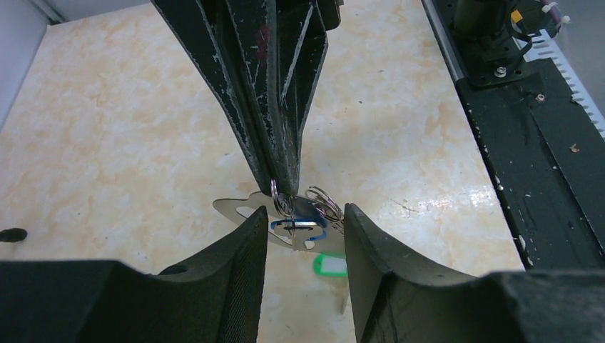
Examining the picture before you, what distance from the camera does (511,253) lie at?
0.972 feet

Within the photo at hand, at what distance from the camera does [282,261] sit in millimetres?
332

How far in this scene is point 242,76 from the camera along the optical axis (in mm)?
106

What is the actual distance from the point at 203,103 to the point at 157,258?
0.731 ft

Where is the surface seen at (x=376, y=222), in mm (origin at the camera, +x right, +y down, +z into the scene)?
(74, 55, 333)

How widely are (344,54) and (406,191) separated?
0.23 m

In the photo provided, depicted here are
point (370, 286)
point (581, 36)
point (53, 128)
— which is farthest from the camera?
point (53, 128)

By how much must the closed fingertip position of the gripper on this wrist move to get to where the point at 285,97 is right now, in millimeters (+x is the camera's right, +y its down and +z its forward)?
(-9, -48, -29)

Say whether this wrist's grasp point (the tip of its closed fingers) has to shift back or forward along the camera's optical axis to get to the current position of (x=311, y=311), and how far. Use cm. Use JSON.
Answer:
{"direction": "forward", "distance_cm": 15.6}

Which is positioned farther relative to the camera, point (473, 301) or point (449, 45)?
point (449, 45)

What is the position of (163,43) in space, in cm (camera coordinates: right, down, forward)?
(-25.1, -22.4, 53.5)

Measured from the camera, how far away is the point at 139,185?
0.41m

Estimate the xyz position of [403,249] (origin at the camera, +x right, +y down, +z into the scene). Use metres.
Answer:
(0.030, 0.024, 0.095)

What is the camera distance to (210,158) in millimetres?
408

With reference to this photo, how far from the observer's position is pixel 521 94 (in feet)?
1.19

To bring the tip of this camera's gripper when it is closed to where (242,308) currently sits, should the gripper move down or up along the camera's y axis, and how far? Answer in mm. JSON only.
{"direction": "down", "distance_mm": 18}

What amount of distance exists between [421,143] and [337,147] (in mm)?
100

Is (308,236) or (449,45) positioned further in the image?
(449,45)

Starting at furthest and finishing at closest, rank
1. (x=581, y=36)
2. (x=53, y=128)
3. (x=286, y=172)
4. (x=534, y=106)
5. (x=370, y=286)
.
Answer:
1. (x=53, y=128)
2. (x=581, y=36)
3. (x=534, y=106)
4. (x=286, y=172)
5. (x=370, y=286)

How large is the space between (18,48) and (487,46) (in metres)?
0.81

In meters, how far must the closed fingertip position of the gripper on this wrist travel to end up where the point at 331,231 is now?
0.02

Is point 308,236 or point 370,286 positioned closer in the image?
point 370,286

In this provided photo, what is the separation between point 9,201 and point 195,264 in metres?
0.54

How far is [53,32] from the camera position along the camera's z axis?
0.62 m

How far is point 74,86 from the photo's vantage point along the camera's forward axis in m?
0.53

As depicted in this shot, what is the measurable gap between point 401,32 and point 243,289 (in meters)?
0.46

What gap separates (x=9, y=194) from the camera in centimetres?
44.6
